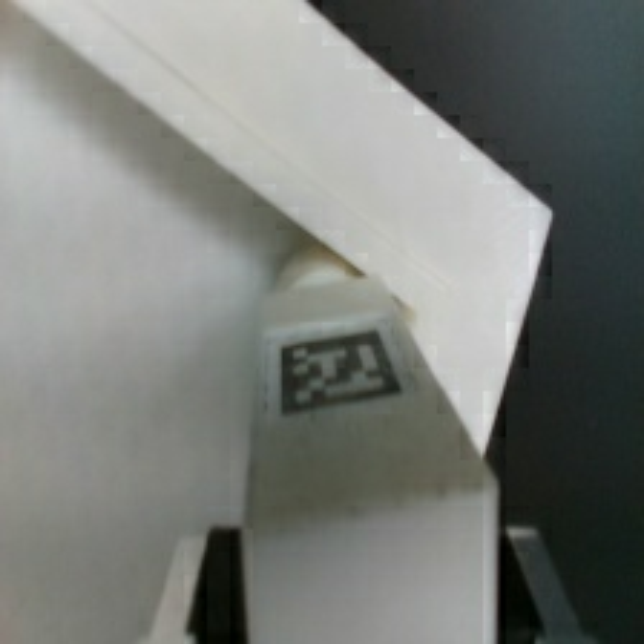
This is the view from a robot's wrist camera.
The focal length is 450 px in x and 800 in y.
Of the point at <530, 455> and the point at <240, 188>, nearest the camera position is the point at <240, 188>.
Of the point at <582, 280> and the point at <464, 271>, nearest the camera position is the point at <464, 271>.
Measured in 3D, the distance from the point at <58, 616> to the point at <240, 188> is 4.0 in.
The estimated depth of the point at <513, 389> from the camera is 6.0 in.
Measured from the camera, the point at <10, 231> is 5.2 in away.
The range from the camera to the point at <58, 616> is 5.9 in.
Measured point to point, the point at <464, 271> and the point at <582, 280> are 2.3 in apart.
distance from the point at <10, 231> to the point at <513, 389> is roughly 6.2 in
